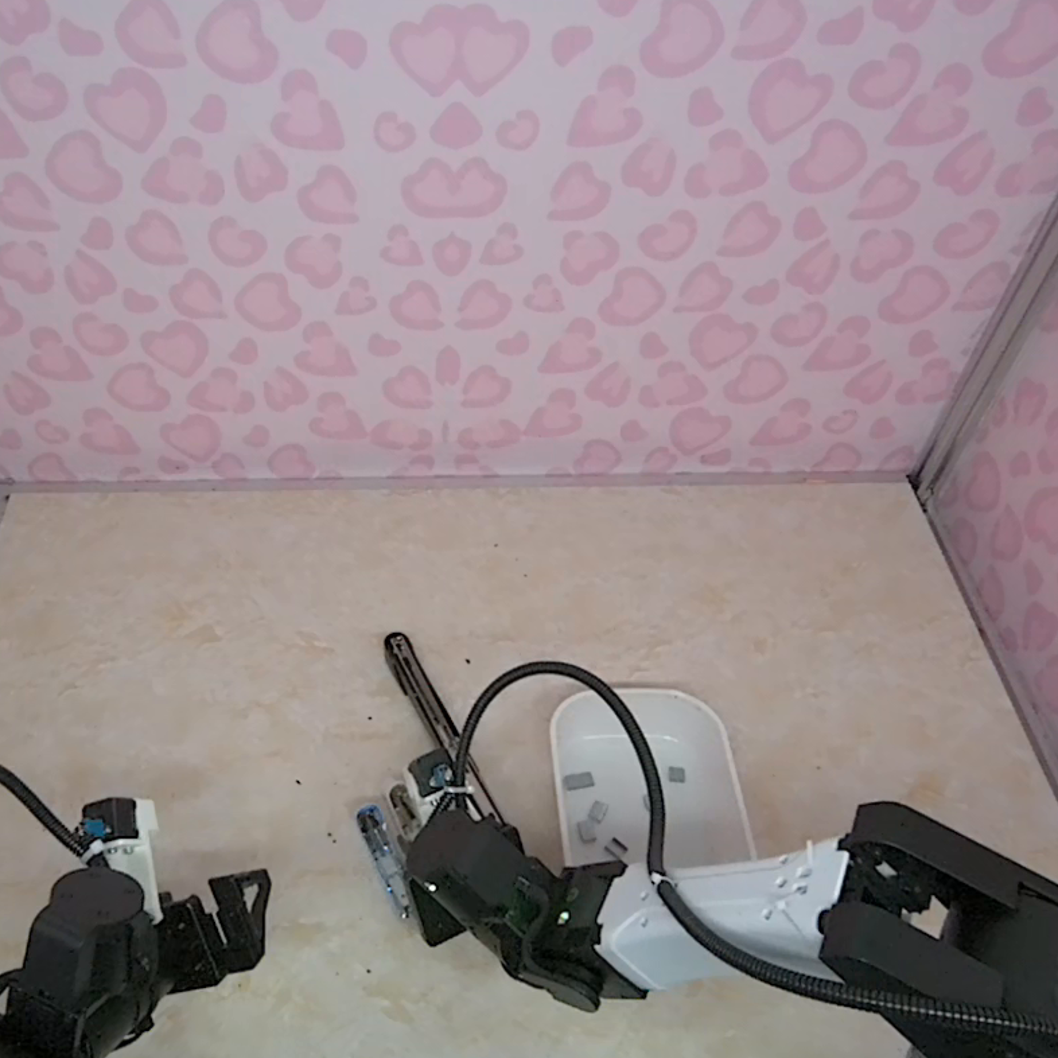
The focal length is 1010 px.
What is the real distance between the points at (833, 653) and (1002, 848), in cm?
24.2
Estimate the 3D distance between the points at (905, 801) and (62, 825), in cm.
76.5
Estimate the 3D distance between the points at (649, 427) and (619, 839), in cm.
51.6
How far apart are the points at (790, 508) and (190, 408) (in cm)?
72.5
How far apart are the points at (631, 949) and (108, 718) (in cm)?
61.0
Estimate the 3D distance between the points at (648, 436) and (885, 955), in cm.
83.9
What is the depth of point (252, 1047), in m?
0.829
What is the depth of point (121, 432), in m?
1.213
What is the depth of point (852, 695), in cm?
104.4
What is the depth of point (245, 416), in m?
1.192
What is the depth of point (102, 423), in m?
1.198
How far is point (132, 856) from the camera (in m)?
0.729
